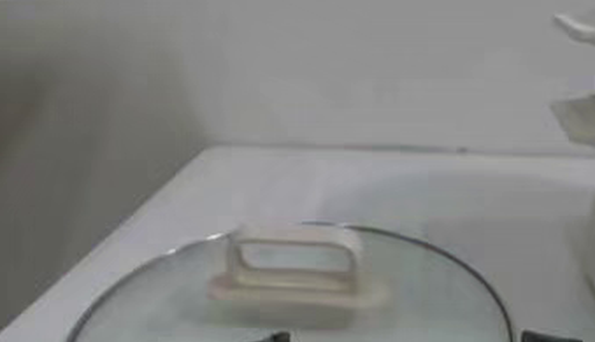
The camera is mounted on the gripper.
### Need depth of the surface at x=399, y=106 from the camera. No need to be exact.
~0.70 meters

### Can you tell me which is farther away, the surface at x=262, y=318 or the surface at x=215, y=58?
the surface at x=215, y=58

### Please estimate how far the surface at x=399, y=106 lies from the surface at x=262, y=318. No need to be exact.
~0.38 meters

